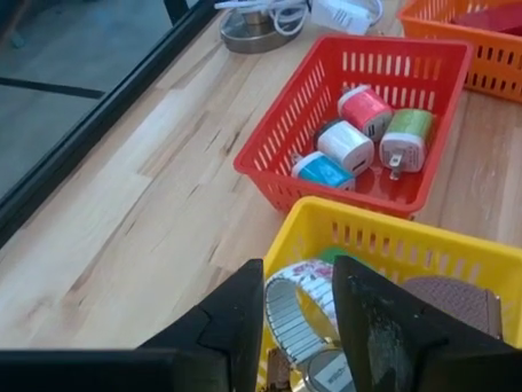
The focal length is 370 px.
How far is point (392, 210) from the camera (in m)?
0.187
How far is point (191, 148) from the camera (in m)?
0.337
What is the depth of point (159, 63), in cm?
42.9
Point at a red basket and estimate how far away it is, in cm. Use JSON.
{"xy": [414, 69], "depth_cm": 27.6}
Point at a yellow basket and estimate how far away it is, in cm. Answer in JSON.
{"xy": [409, 250], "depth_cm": 18.7}
